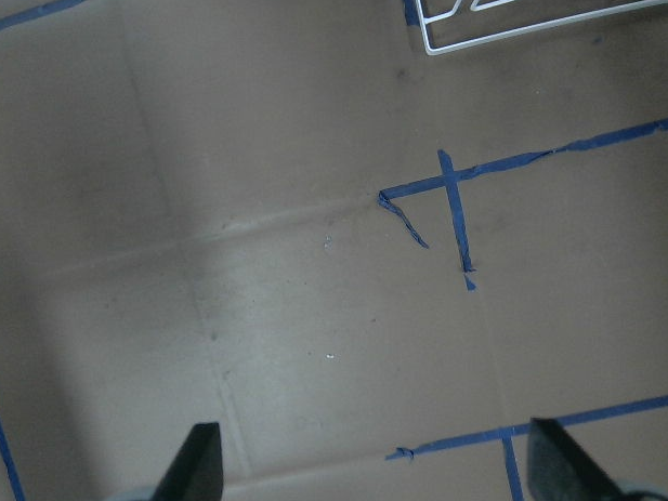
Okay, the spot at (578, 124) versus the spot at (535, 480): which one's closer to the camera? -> spot at (535, 480)
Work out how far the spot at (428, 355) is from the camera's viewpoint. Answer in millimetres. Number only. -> 462
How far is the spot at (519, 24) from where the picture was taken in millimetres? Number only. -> 423
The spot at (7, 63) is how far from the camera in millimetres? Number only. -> 462
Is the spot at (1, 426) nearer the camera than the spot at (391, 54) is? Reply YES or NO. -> NO.
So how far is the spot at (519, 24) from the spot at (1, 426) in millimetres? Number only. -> 620
